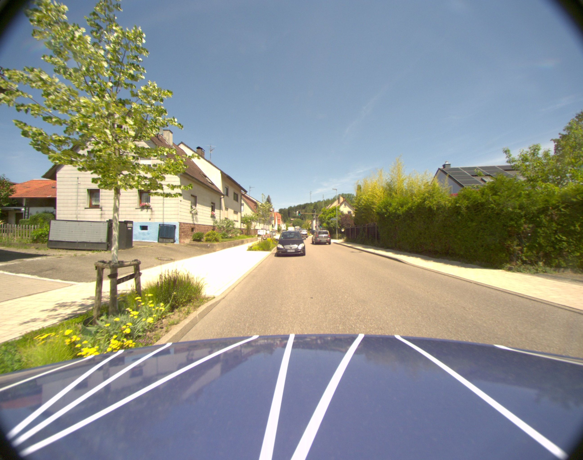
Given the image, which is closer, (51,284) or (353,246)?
(51,284)

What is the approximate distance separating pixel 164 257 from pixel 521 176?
54.3 ft

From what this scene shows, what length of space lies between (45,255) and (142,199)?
7.24 m

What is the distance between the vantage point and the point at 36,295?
4.75m

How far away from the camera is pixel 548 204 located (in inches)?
234

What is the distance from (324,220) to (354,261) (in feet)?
125

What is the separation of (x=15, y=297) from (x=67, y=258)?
448 centimetres

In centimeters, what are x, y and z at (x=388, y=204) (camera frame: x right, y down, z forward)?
(666, -194, 1419)

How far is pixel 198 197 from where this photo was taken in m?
17.5

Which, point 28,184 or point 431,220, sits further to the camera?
point 28,184

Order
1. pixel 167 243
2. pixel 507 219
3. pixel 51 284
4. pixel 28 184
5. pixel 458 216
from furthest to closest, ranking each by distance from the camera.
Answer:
pixel 28 184
pixel 167 243
pixel 458 216
pixel 507 219
pixel 51 284

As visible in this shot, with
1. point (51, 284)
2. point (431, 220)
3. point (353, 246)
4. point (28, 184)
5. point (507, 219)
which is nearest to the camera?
point (51, 284)

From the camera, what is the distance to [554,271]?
5972mm

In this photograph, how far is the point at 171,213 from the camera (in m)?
14.6

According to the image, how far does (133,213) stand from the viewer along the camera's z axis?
579 inches

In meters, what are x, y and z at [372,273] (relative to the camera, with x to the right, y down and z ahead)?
(3.05, 1.58, 7.79)

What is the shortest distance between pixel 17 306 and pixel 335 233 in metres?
33.0

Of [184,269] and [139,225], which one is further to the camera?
[139,225]

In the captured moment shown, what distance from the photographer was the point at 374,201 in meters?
17.5

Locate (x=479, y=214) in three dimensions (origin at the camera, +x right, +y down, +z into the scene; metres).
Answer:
(6.73, -0.63, 7.38)

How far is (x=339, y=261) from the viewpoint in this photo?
36.3 ft

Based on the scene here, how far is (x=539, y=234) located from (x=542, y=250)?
19.4 inches

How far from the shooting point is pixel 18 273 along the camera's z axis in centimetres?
579
